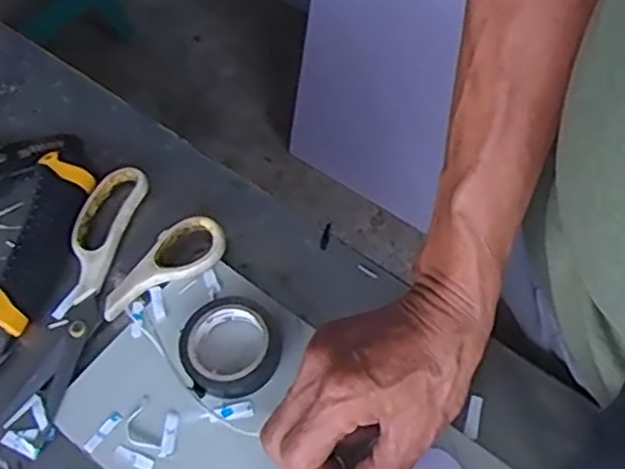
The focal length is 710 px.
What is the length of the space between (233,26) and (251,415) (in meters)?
1.345

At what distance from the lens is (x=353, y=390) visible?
336mm

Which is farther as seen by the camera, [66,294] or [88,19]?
[88,19]

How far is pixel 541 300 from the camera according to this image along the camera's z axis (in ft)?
1.398

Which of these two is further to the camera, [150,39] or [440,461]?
[150,39]

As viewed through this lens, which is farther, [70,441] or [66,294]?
[66,294]

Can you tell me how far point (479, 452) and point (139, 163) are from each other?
30.7cm

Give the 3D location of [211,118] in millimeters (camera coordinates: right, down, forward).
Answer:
(-211, -244, 1507)

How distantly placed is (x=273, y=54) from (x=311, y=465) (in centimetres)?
135.2

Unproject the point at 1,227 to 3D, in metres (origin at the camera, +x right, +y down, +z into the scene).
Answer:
(-0.211, -0.005, 0.495)

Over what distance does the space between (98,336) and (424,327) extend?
220 mm

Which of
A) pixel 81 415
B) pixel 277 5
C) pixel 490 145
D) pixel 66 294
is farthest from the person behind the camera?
pixel 277 5

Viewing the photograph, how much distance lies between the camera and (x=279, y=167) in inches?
57.12

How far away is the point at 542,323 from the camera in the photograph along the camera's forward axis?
430mm

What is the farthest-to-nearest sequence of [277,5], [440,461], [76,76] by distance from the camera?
[277,5] > [76,76] > [440,461]

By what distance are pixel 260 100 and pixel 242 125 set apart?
0.239 ft

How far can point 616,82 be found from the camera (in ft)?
0.863

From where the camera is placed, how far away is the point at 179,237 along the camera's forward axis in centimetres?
48.1

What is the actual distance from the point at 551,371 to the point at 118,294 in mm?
276

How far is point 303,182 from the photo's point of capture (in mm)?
1423

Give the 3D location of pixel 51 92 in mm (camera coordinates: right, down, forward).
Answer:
(-206, -112, 572)

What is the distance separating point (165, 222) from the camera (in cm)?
49.4

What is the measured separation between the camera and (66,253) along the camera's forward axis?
19.27 inches
